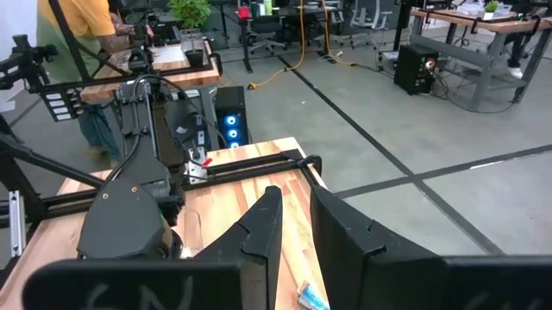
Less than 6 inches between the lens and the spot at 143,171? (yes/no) no
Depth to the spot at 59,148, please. 2639 millimeters
